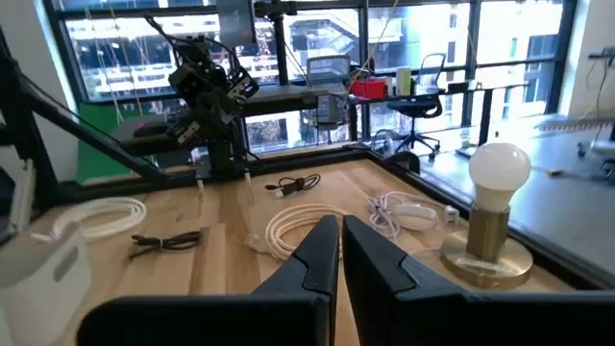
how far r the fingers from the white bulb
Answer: around 28.2 cm
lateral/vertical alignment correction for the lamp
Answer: right by 19.1 cm and down by 16.4 cm
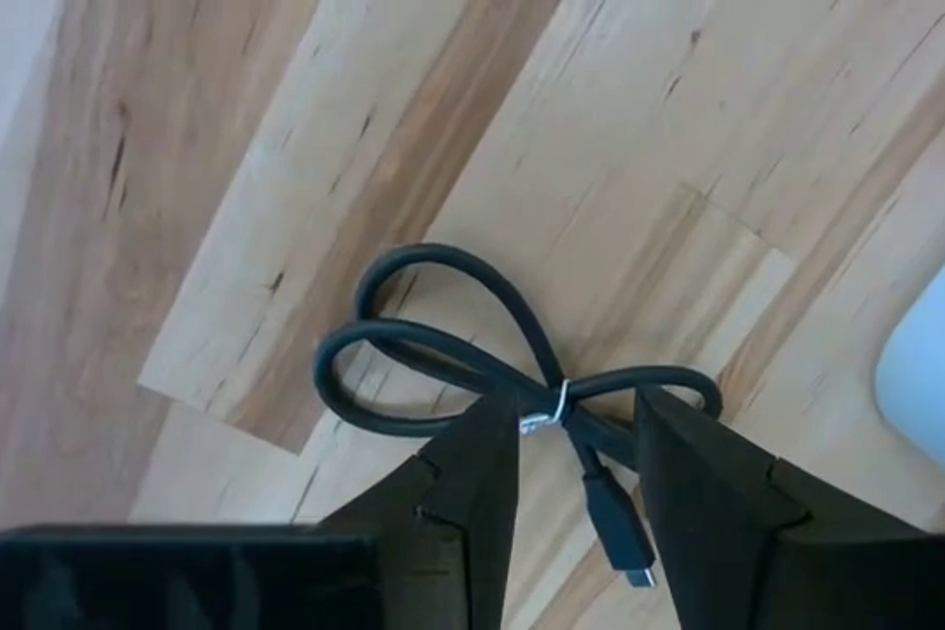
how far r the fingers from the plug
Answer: around 5.8 cm
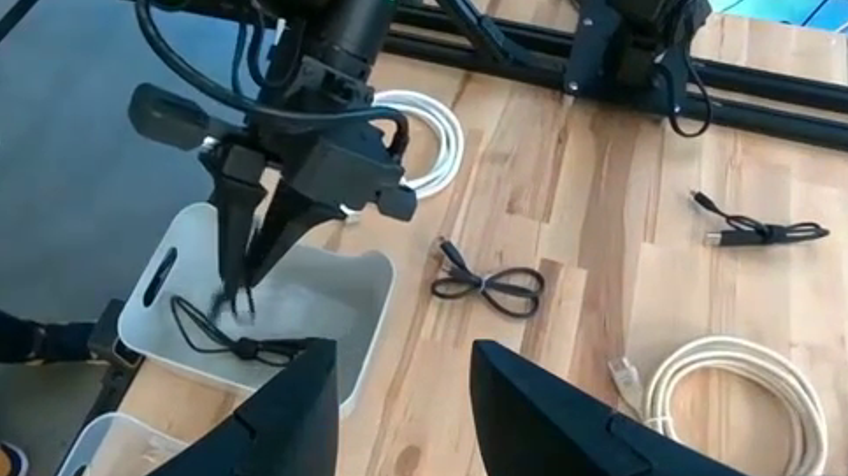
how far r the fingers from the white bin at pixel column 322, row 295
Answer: around 42.6 cm
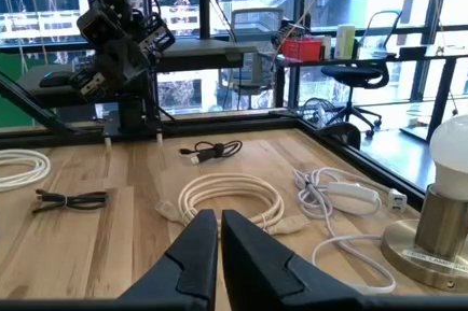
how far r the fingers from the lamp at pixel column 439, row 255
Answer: around 33.5 cm
